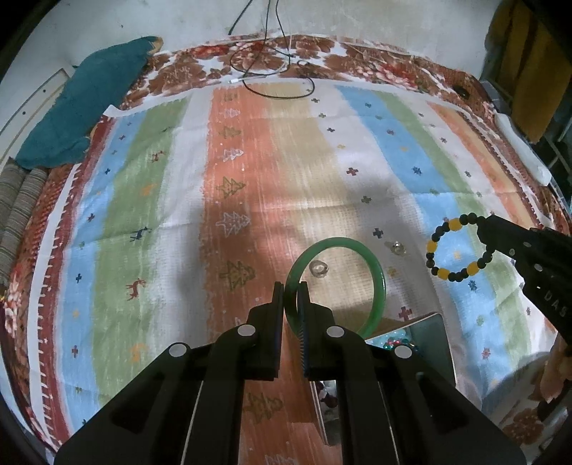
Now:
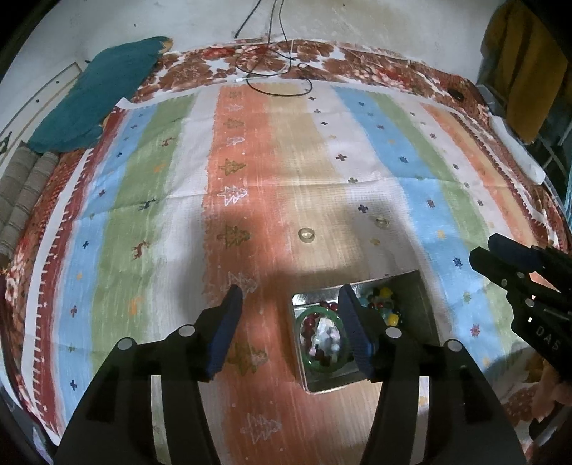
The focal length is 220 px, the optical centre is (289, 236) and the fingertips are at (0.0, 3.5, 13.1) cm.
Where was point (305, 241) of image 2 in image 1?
[318, 276]
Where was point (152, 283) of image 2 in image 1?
[153, 328]
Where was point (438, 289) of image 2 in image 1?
[454, 318]
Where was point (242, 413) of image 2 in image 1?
[260, 456]
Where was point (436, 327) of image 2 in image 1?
[452, 361]
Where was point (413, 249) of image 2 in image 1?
[430, 276]
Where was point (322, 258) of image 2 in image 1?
[337, 296]
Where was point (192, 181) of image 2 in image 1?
[187, 207]
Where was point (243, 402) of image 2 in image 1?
[260, 447]
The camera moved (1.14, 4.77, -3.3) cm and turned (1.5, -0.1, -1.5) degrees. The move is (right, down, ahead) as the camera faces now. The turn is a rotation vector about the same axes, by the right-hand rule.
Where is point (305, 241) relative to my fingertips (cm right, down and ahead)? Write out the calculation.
Same point in image 1: (318, 276)
Lens distortion: small
Corrected for the turn = (318, 276) rotated by (-1.5, 0.1, 1.5) degrees = (317, 283)
Parallax in y = 283 - 241 = 42 px
Pixels from centre = 283 - 236 = 47 px
Depth = (focal length * move down - pixels from centre * move ahead) / parallax = (220 * 4.77 - 47 * (-3.3)) / 42 = (1049.4 - (-155.1)) / 42 = 1204.5 / 42 = 28.7 cm
Right of the camera = (x - centre x) * depth / focal length = (305 - 289) * 28.7 / 220 = 2.1 cm
Down from the camera = (y - centre y) * depth / focal length = (241 - 236) * 28.7 / 220 = 0.7 cm
From the fingertips = (right, down, depth) - fingertips = (2.1, 0.7, 28.7) - (0.0, 3.5, 13.1) = (2.1, -2.8, 15.6) cm
Between the fingers? no
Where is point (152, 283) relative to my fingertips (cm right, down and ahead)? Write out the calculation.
Same point in image 1: (153, 328)
Lens distortion: too large to triangulate
Depth by eye: about 23.1 cm
Right of the camera: about -17.0 cm
Down from the camera: about 5.9 cm
From the fingertips = (right, down, depth) - fingertips = (-17.0, 5.9, 23.1) - (0.0, 3.5, 13.1) = (-17.0, 2.4, 10.0) cm
Between the fingers? no
